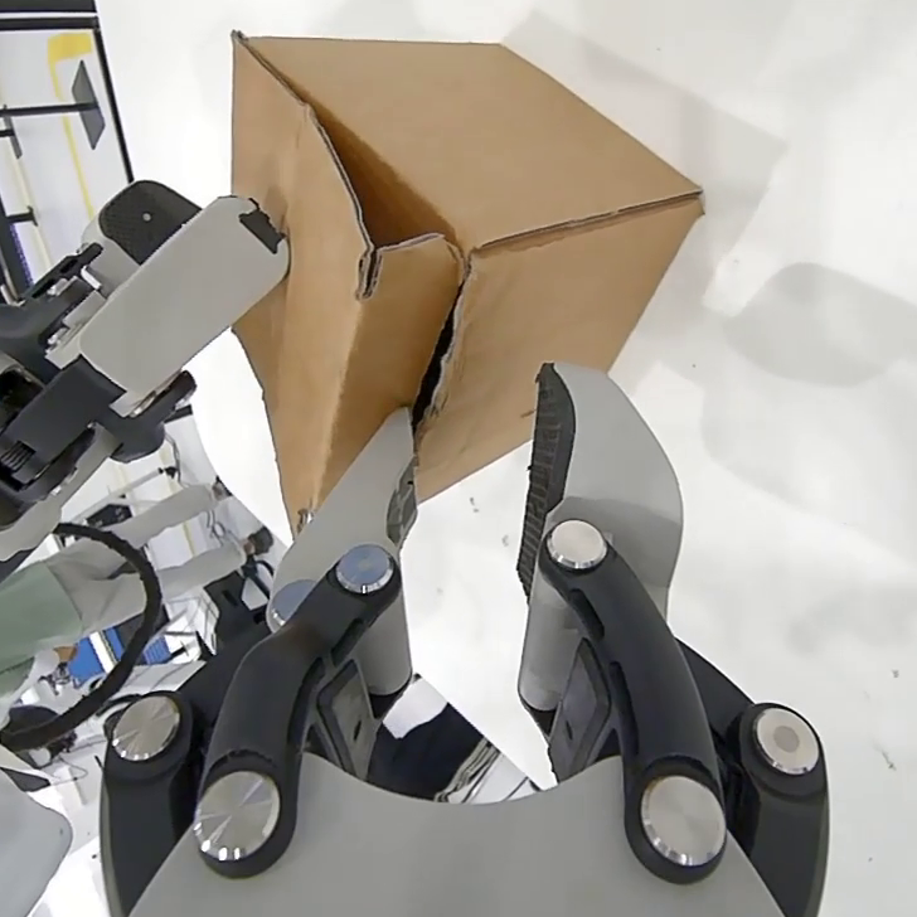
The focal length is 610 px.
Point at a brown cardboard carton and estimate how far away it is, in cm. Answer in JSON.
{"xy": [476, 227], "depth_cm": 10.8}
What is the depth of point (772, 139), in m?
0.131
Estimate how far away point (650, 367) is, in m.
0.177
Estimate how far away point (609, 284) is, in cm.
14.6
